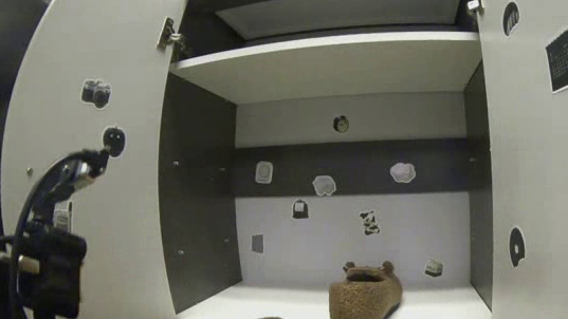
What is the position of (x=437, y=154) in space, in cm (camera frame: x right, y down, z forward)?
(31.4, -1.4, 64.6)

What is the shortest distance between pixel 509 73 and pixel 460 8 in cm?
38.0

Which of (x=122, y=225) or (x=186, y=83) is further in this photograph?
(x=186, y=83)

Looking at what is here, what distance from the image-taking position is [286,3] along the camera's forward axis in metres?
0.63

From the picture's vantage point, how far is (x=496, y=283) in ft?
1.06

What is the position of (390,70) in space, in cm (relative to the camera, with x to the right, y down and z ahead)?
(18.3, -18.7, 57.2)

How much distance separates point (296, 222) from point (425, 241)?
0.28 m

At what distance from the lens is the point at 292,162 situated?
752mm

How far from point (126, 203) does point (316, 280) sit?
460 millimetres

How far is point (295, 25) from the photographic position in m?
0.73

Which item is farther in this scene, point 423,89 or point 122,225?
point 423,89

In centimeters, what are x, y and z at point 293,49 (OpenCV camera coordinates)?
(0.5, -19.3, 50.4)

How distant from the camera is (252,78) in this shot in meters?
0.63

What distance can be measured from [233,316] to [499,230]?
0.44m

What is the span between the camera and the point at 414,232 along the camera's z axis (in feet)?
2.11

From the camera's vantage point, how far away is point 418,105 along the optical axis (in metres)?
0.67

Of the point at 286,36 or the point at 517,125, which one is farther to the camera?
the point at 286,36

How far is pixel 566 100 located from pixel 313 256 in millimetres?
630

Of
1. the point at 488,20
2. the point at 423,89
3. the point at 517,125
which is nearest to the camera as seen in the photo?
the point at 517,125

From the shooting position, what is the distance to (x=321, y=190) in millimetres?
722

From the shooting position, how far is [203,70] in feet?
1.86

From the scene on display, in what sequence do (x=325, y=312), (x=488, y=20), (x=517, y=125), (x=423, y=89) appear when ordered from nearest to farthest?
(x=517, y=125)
(x=488, y=20)
(x=325, y=312)
(x=423, y=89)

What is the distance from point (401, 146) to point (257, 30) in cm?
45.5
